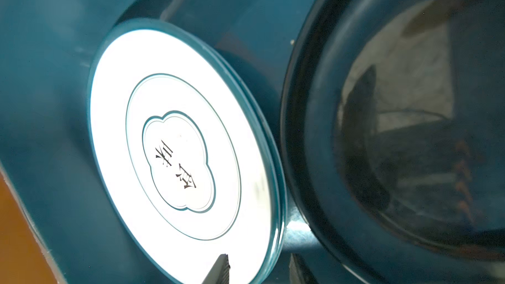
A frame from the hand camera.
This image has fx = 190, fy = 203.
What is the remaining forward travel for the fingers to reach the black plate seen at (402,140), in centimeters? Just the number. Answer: 1
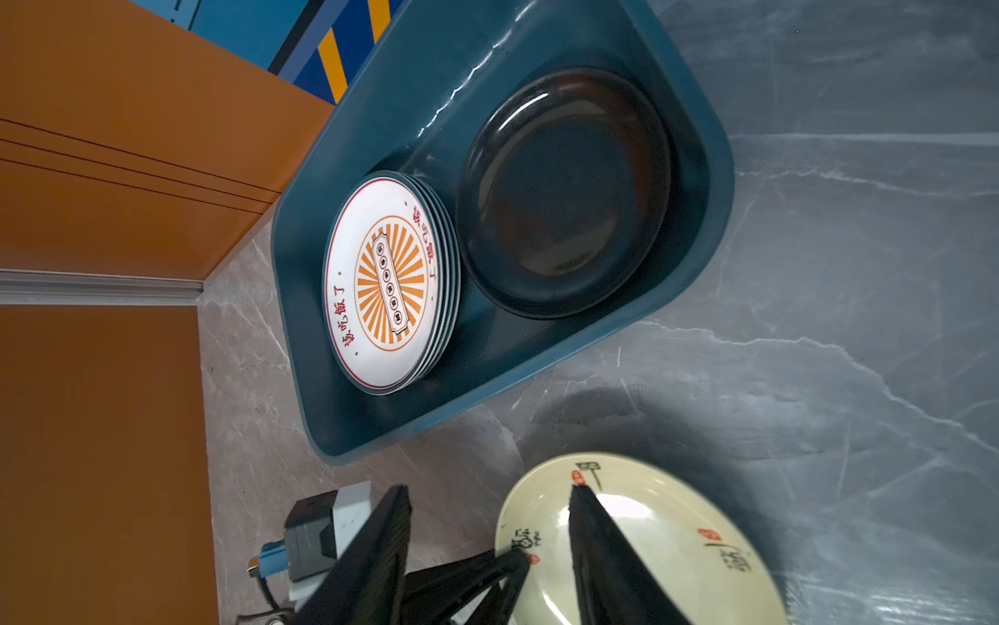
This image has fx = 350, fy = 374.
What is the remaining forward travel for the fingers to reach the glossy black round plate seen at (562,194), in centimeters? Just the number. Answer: 17
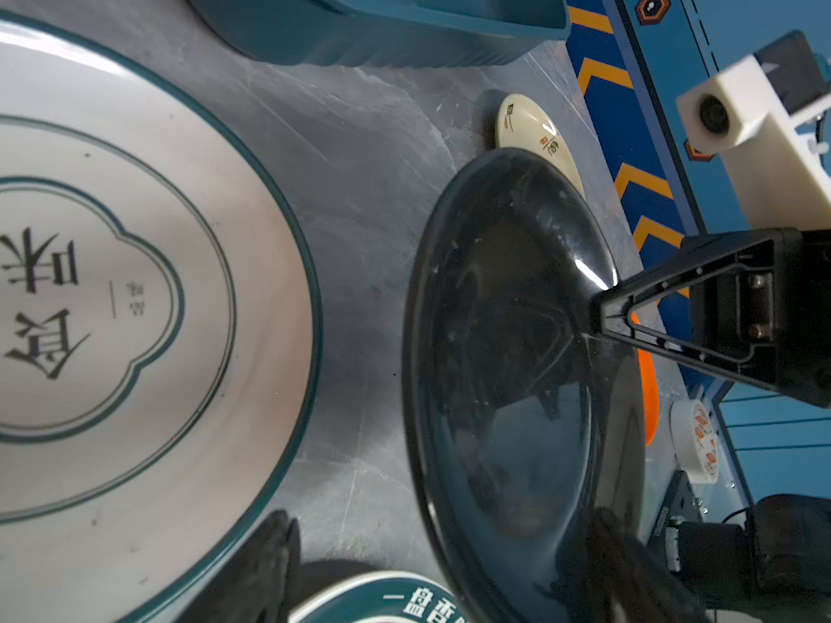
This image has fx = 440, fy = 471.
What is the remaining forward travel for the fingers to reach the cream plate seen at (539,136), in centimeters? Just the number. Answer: 40
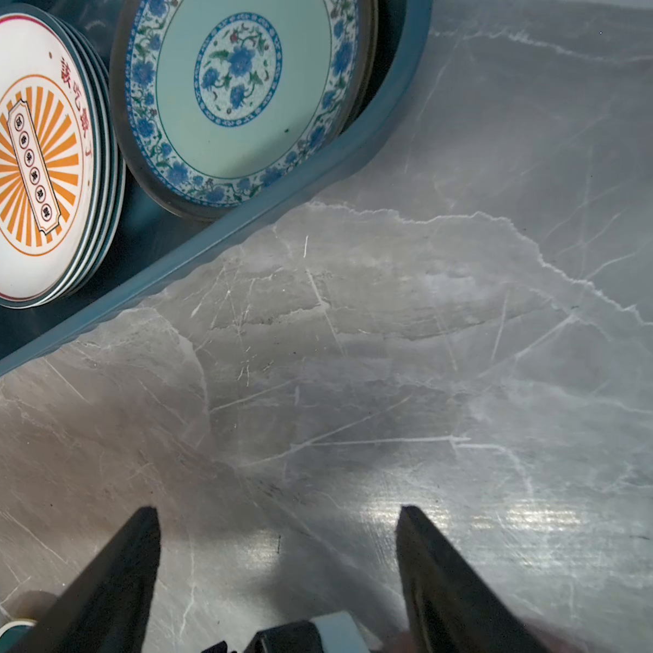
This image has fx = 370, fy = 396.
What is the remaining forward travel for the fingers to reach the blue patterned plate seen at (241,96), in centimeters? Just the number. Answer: 16
